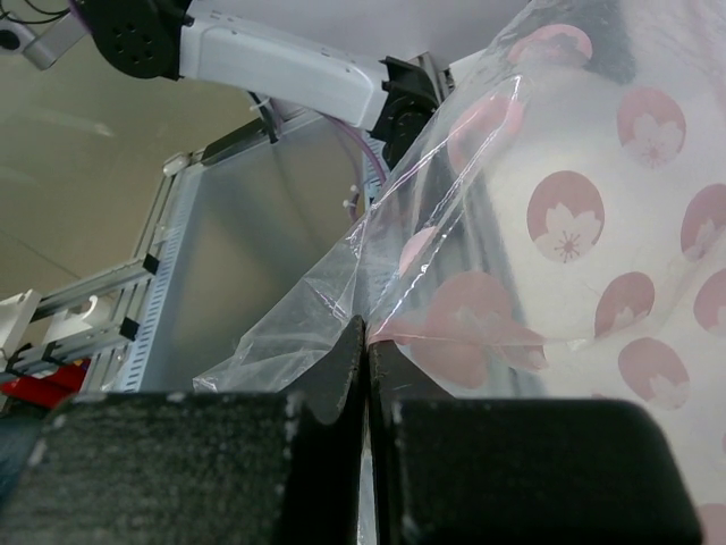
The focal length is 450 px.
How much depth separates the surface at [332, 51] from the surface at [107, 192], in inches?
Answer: Roughly 30.5 inches farther from the camera.
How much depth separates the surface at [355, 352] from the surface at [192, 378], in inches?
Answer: Roughly 17.3 inches farther from the camera.
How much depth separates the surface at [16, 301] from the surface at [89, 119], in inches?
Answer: Roughly 12.7 inches farther from the camera.
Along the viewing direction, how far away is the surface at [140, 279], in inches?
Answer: I'd say 27.9 inches.
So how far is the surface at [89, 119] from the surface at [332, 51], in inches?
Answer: About 35.8 inches.
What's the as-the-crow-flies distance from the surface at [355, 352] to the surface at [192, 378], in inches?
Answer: Roughly 19.8 inches.
